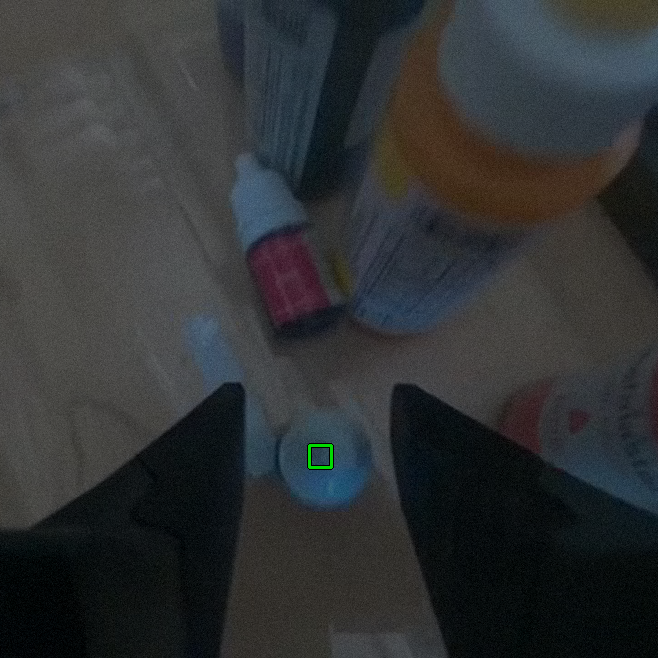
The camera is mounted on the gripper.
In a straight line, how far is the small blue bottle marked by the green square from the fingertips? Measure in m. 0.005 m
